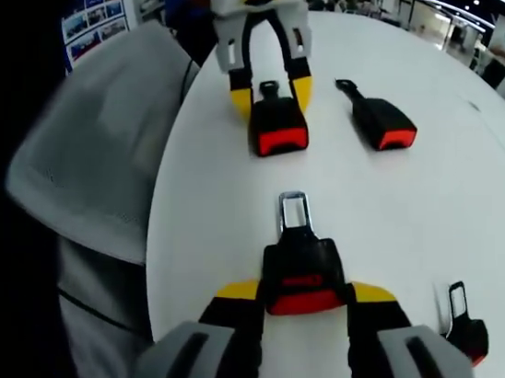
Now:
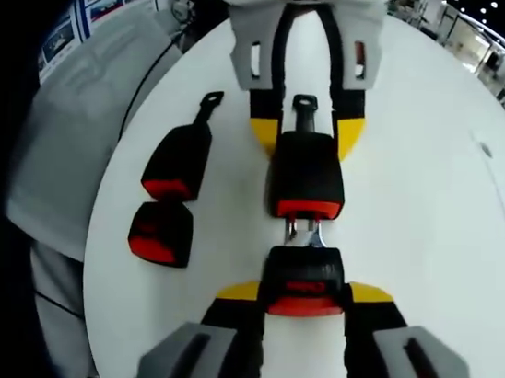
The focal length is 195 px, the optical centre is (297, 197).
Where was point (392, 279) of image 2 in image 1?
[455, 184]
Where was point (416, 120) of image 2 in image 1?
[421, 91]
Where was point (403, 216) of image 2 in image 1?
[442, 147]
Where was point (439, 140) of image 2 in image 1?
[441, 102]
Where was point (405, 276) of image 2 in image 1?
[462, 182]
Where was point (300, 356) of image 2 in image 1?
[433, 251]
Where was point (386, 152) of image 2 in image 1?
[414, 111]
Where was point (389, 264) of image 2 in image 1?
[449, 175]
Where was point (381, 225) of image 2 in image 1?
[434, 153]
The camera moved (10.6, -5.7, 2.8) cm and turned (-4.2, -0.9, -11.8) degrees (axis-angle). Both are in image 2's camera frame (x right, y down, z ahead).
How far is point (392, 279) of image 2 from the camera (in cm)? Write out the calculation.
Same point in image 1: (455, 184)
Lens distortion: too large to triangulate
Depth by eye ≈ 13.6 cm
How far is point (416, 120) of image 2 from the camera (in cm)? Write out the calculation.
Same point in image 1: (421, 91)
Lens distortion: too large to triangulate
Depth by eye ≈ 22.8 cm
